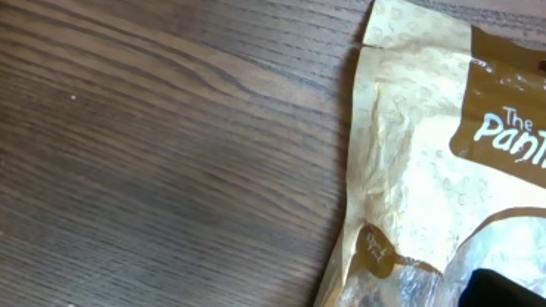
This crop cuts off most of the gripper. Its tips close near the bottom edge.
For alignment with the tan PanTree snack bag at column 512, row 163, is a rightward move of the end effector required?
yes
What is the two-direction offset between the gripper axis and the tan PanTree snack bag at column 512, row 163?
127 mm to the right / 27 mm down
